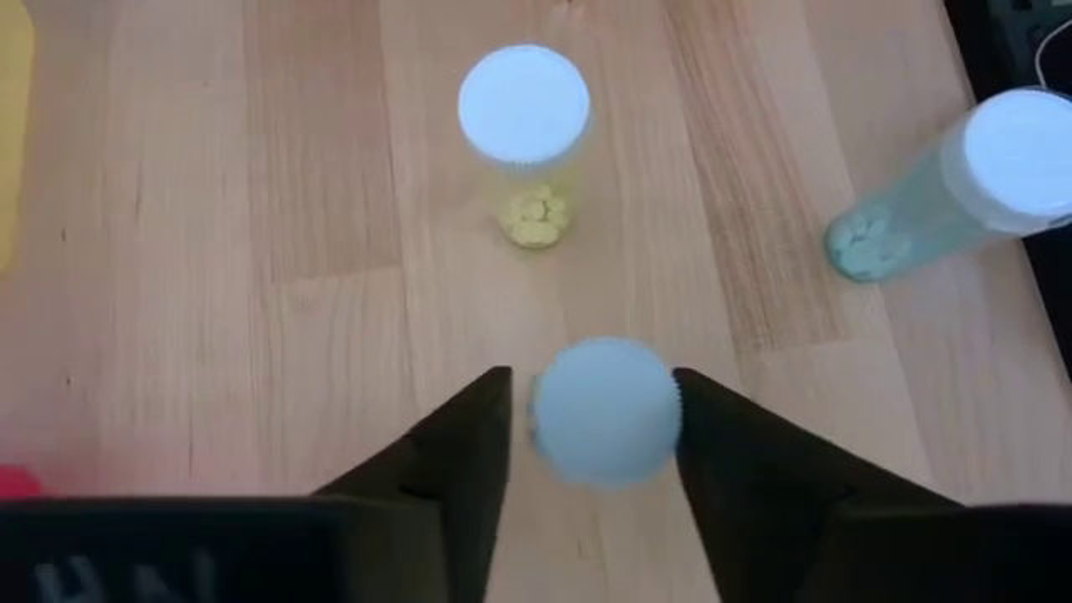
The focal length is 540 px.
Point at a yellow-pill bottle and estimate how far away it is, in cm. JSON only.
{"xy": [523, 94], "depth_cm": 10.8}
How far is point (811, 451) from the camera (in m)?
0.07
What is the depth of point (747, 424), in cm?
7.9
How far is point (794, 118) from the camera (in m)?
0.17
